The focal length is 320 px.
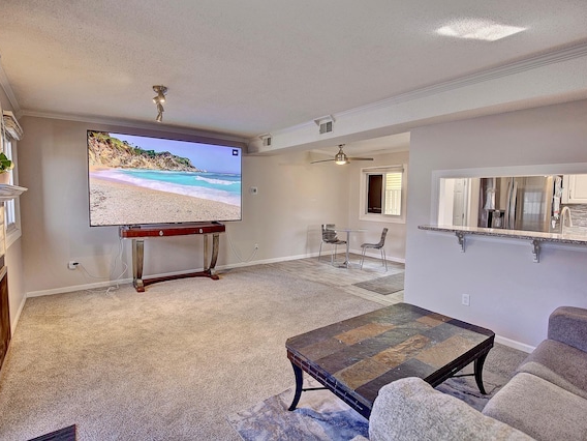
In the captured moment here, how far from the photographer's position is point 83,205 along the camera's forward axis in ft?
14.7

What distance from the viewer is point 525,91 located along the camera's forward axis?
2.37m

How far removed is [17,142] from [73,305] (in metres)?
2.12

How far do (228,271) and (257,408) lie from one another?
12.0ft

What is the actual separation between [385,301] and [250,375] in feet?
7.38

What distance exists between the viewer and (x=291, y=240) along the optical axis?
673 cm

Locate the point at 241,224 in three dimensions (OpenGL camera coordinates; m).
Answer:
(-0.97, -0.07, -5.97)

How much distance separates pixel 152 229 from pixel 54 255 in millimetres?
1285

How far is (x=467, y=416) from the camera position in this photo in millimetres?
888

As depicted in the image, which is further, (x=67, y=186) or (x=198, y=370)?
(x=67, y=186)

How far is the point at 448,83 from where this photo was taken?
277cm

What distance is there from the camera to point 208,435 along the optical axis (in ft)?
5.99

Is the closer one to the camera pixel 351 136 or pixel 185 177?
pixel 351 136

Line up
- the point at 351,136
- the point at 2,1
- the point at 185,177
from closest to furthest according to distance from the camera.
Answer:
1. the point at 2,1
2. the point at 351,136
3. the point at 185,177

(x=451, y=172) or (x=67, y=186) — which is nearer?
(x=451, y=172)

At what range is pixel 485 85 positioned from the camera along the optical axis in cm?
259

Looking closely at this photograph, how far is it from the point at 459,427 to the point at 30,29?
3005mm

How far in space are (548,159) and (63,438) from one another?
12.7ft

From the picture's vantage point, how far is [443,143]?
3258 millimetres

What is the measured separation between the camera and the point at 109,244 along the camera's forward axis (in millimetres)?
4691

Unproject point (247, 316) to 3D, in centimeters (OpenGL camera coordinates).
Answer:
(-51, -107, -359)

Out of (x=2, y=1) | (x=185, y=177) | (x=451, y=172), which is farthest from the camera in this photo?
(x=185, y=177)

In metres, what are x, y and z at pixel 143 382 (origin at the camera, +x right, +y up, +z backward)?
(-1.09, -1.18, -2.35)
